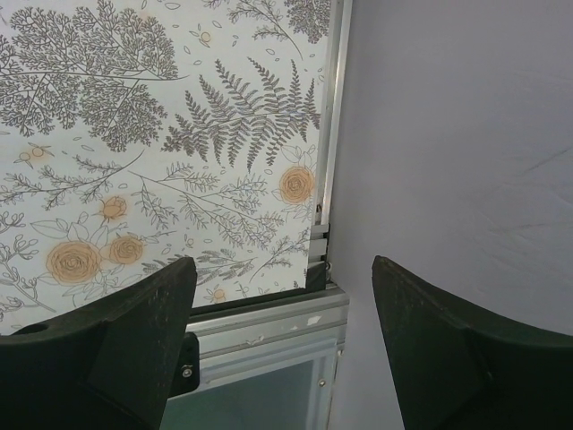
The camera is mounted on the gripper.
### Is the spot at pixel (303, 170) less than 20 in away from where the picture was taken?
Yes.

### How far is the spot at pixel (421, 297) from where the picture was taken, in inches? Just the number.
3.8

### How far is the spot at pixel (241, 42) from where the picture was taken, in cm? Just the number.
30.2

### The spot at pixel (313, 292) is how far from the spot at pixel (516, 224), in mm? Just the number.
252

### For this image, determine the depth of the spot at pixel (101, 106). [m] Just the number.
0.269

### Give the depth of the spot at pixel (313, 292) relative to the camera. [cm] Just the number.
44.3

